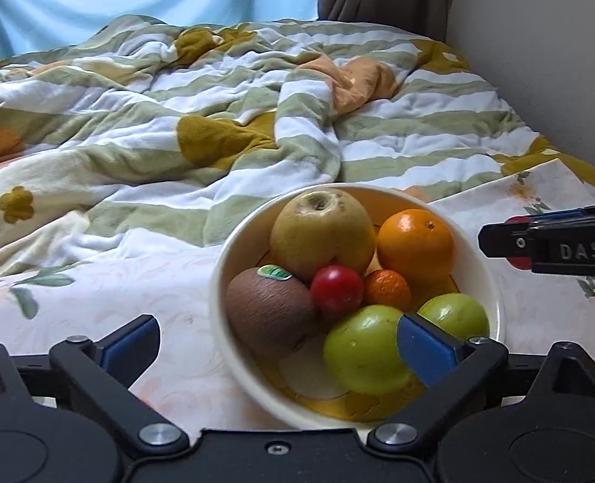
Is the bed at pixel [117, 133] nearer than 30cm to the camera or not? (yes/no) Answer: no
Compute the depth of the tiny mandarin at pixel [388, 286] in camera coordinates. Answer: around 24.9cm
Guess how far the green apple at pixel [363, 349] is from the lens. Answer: around 20.9cm
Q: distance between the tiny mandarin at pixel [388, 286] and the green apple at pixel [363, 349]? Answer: around 5.4cm
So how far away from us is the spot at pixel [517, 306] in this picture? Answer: around 28.9cm
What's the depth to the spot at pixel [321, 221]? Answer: around 25.0cm
